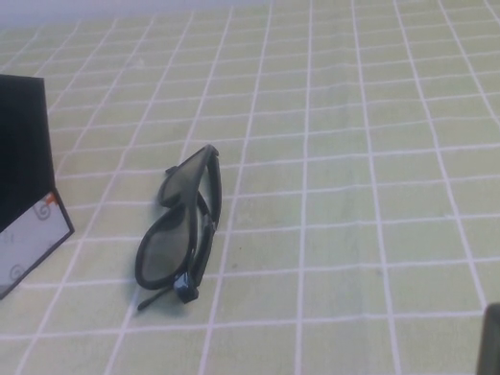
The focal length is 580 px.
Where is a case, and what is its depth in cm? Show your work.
Location: (24, 207)
Edge pixels: (36, 78), (36, 266)
Size in the image = 266 - 78 = 188 px
Physical size ~ 11.6 cm
Depth = focal length * physical size / size in the image = 580 * 11.6 / 188 = 35.8 cm
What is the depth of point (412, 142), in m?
0.443
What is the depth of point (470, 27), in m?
0.591
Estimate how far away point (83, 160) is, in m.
0.468
